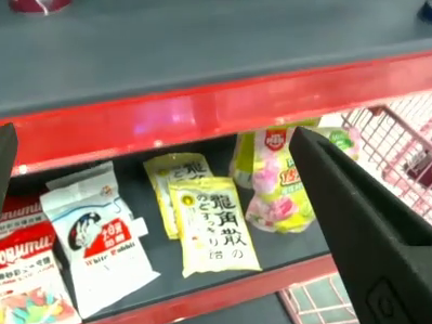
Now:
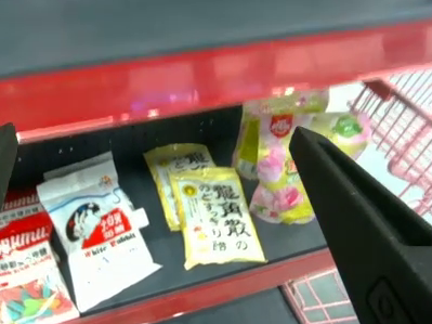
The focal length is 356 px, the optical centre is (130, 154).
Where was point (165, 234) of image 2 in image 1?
[163, 243]
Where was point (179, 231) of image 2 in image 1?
[177, 239]
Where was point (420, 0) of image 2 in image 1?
[404, 34]
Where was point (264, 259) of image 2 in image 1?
[259, 267]
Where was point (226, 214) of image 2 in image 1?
[223, 223]
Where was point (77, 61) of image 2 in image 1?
[82, 98]
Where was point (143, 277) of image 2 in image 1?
[143, 285]
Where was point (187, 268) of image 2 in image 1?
[185, 276]
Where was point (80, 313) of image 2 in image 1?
[82, 319]
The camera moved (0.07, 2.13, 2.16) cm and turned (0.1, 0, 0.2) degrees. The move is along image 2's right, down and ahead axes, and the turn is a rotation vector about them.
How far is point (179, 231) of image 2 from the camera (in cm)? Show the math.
In image 1: (177, 239)
Lens distortion: small
Without the rotation = (177, 239) rotated by (-0.1, 0, -0.2) degrees = (177, 239)
Parallax in y = 239 - 231 = 8 px, too small to triangulate
Depth by eye ≈ 61.5 cm
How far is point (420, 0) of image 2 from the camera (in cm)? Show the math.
In image 1: (404, 34)
Lens distortion: small
Without the rotation = (404, 34) rotated by (-0.1, 0, -0.2) degrees = (403, 34)
Parallax in y = 34 - 0 = 34 px
Pixels from centre = 34 - 154 = -120 px
Depth = (focal length * move down - pixels from centre * move ahead) / parallax = (356 * 2.13 - (-120) * 2.16) / 34 = (758.28 - (-259.2)) / 34 = 1017.48 / 34 = 29.9 cm
